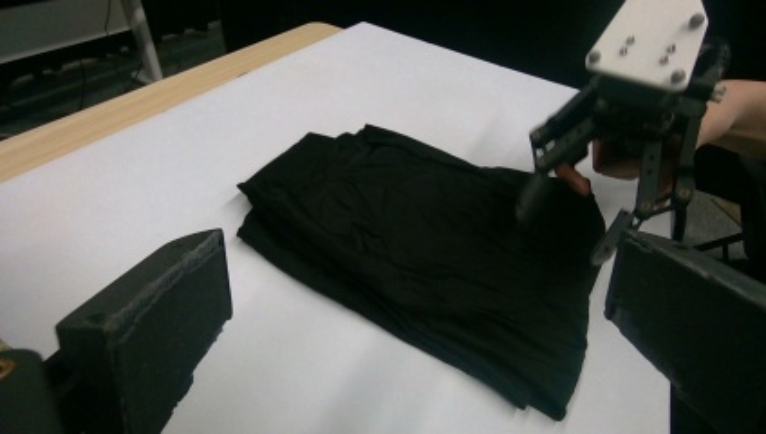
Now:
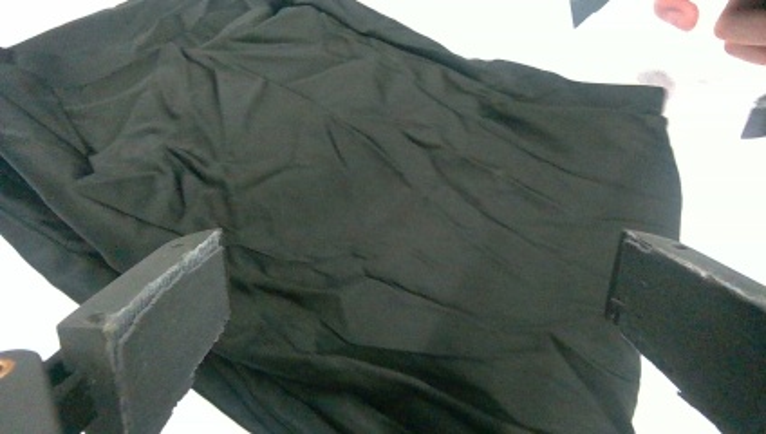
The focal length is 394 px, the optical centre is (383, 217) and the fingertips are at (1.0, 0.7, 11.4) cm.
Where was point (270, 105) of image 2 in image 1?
[390, 200]
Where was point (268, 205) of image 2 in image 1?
[402, 245]
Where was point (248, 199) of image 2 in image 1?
[393, 244]
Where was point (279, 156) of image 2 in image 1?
[402, 224]
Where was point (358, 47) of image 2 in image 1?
[424, 167]
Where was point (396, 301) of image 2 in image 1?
[466, 285]
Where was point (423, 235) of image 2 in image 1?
[473, 258]
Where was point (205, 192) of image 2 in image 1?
[374, 241]
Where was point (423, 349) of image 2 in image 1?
[483, 305]
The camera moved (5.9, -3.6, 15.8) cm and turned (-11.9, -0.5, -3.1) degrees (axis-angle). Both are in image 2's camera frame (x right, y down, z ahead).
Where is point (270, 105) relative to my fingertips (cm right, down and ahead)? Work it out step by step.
Same point in image 1: (390, 200)
Lens distortion: small
Without the rotation = (390, 200) rotated by (11.9, 0.5, 3.1) degrees = (397, 117)
Shift in x = 397 − 270 = 127 px
Pixels from centre = 397 − 383 = 14 px
Depth = (focal length × move right − pixels from centre × move ahead) / shift = (394 × 5.9 − 14 × 15.8) / 127 = (2324.6 − 221.2) / 127 = 2103.4 / 127 = 16.6 cm
Right of the camera = (x − centre x) × depth / focal length = (270 − 383) × 16.6 / 394 = -4.8 cm
Down from the camera = (y − centre y) × depth / focal length = (105 − 217) × 16.6 / 394 = -4.7 cm
Offset = (right, down, depth) − fingertips = (-4.8, -4.7, 16.6) − (1.0, 0.7, 11.4) = (-5.8, -5.4, 5.2) cm
Would closing now pinch that exact spot? no
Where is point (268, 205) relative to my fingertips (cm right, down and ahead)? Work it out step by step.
Same point in image 1: (402, 245)
Lens distortion: small
Without the rotation = (402, 245) rotated by (11.9, 0.5, 3.1) degrees = (406, 164)
Shift in x = 406 − 268 = 138 px
Pixels from centre = 406 − 383 = 23 px
Depth = (focal length × move right − pixels from centre × move ahead) / shift = (394 × 5.9 − 23 × 15.8) / 138 = (2324.6 − 363.4) / 138 = 1961.2 / 138 = 14.2 cm
Right of the camera = (x − centre x) × depth / focal length = (268 − 383) × 14.2 / 394 = -4.1 cm
Down from the camera = (y − centre y) × depth / focal length = (205 − 217) × 14.2 / 394 = -0.4 cm
Offset = (right, down, depth) − fingertips = (-4.1, -0.4, 14.2) − (1.0, 0.7, 11.4) = (-5.1, -1.1, 2.8) cm
Would closing now pinch that exact spot? no
